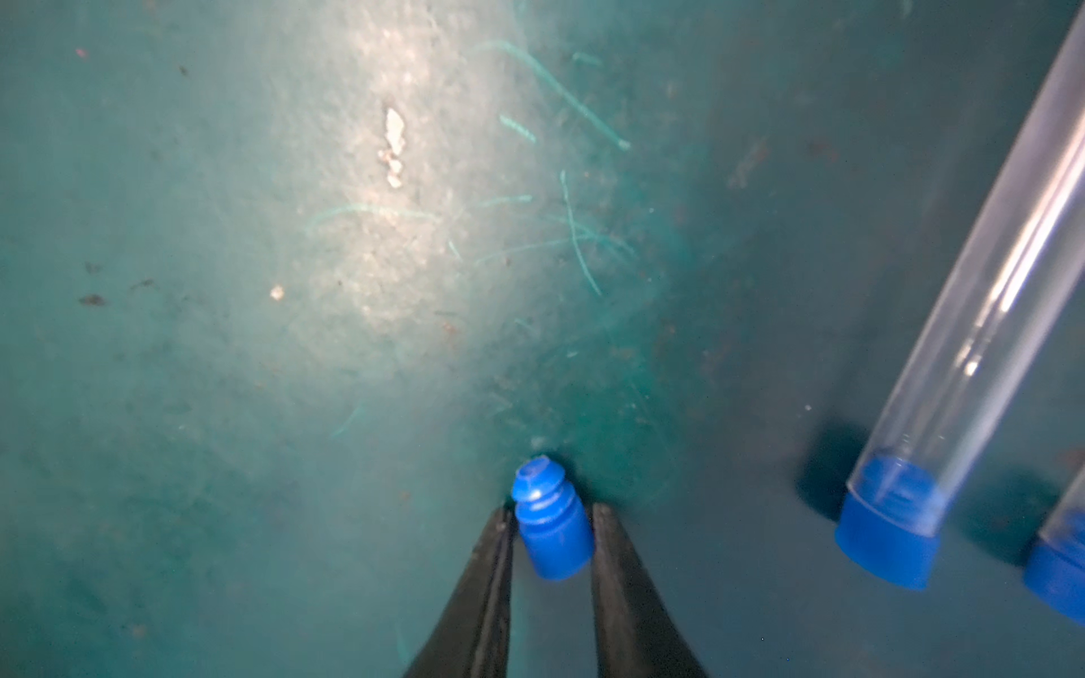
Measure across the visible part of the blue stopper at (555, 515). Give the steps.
True size ≈ 1.6 cm
Opposite edges: (519, 530), (582, 505)
Size in pixels = √((582 − 519)² + (530 − 505)²) = 68 px
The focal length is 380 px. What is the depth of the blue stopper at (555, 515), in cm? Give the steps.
Depth = focal length × true size ÷ size in pixels = 380 × 1.6 ÷ 68 = 8.9 cm
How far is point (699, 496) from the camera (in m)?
0.093
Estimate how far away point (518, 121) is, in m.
0.077
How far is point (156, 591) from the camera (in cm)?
10.8
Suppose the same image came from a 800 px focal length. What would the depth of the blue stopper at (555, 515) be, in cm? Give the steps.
Depth = focal length × true size ÷ size in pixels = 800 × 1.6 ÷ 68 = 18.8 cm
